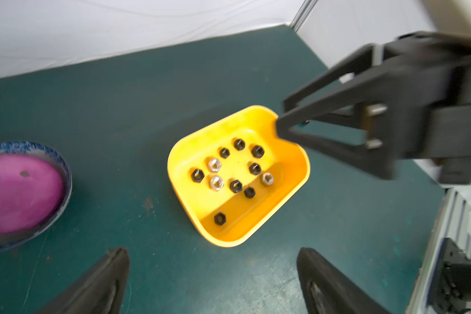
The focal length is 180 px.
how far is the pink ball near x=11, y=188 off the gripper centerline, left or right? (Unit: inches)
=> 8 in to the left
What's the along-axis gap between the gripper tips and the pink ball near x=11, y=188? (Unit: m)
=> 0.08 m
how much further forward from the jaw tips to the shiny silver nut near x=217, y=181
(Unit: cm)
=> 21 cm
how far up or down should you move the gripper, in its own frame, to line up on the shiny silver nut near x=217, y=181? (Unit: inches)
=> 4 in down
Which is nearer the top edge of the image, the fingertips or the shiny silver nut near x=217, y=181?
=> the shiny silver nut near x=217, y=181
